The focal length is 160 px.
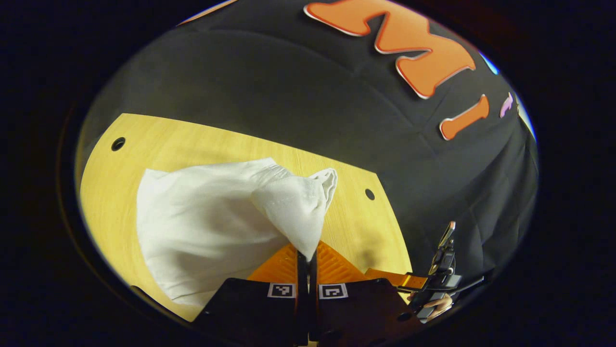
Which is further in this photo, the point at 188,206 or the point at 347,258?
the point at 347,258

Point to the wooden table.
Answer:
(120,192)

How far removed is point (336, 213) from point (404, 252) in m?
0.317

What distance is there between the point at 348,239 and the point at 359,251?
0.045 m

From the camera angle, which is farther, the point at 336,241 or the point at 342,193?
the point at 342,193

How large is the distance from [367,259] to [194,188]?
387mm

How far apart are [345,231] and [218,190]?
0.910ft

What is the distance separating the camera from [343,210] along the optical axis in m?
0.364

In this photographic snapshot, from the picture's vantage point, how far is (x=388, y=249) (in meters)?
0.350

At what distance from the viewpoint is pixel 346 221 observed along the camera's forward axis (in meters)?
0.347

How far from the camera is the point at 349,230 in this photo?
331 mm

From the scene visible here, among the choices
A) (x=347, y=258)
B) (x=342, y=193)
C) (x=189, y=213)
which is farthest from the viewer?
(x=342, y=193)

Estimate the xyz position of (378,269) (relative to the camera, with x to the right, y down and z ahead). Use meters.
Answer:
(0.178, 0.263, 0.287)

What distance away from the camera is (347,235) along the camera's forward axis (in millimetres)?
318

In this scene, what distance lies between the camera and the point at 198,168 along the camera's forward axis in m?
0.191

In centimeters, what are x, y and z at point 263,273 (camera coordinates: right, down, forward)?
(-2.9, 7.2, 7.9)

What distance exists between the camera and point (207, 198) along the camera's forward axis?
181mm

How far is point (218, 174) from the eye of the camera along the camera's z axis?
0.208 metres
